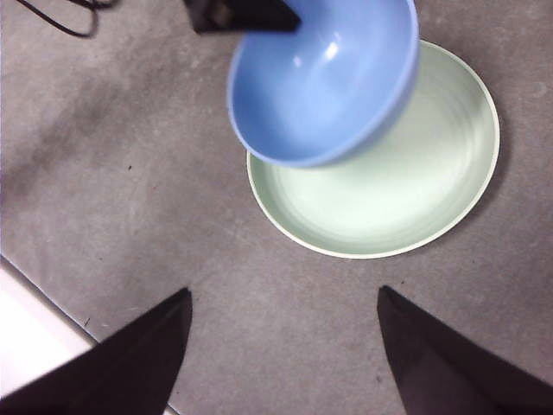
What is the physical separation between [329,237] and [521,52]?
226 mm

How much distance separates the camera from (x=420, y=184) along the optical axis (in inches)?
12.35

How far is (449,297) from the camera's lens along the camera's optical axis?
0.932 feet

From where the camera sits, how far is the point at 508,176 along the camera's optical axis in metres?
0.301

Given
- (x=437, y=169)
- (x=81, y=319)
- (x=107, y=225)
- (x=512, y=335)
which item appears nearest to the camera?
(x=512, y=335)

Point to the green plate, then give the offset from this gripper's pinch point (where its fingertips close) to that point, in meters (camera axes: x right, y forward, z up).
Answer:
(389, 189), offset (0.086, 0.198, 0.043)

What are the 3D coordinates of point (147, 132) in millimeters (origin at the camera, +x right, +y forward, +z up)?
(-147, 423, 80)

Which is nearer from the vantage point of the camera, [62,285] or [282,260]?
[282,260]

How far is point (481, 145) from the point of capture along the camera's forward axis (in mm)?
298

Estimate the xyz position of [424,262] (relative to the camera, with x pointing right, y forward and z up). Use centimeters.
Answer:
(10.8, 29.8, -4.3)

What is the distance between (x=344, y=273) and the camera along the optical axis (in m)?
0.313

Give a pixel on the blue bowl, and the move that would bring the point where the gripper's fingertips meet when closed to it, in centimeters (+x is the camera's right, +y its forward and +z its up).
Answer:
[324, 78], offset (2.9, 16.0, 12.3)

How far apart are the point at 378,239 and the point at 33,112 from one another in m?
0.455

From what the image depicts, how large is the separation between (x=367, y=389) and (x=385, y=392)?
0.041ft

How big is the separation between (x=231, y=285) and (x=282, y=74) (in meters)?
0.179

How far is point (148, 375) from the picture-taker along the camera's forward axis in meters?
0.092

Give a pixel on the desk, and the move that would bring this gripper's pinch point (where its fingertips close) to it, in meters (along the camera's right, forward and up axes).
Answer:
[111, 174], offset (-0.184, 0.295, 0.064)

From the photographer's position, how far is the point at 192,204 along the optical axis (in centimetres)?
37.6

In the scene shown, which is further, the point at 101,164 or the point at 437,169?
the point at 101,164

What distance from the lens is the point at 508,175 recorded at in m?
0.301
